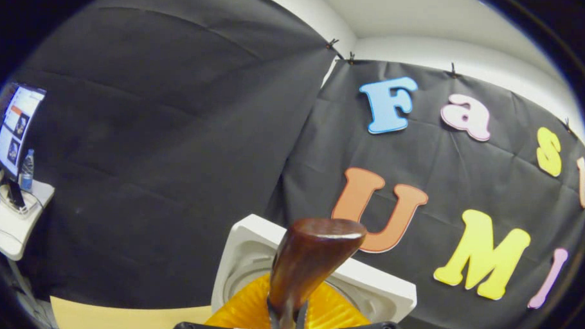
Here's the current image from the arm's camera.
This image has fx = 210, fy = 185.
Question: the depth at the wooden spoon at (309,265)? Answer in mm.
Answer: Depth: 72 millimetres.

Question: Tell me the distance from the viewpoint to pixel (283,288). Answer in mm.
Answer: I'd estimate 79 millimetres.

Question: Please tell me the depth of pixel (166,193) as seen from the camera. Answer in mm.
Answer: Roughly 738 millimetres.

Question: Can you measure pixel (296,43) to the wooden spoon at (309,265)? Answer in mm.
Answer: It's about 1171 millimetres.

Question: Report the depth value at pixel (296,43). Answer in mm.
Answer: Roughly 930 millimetres.

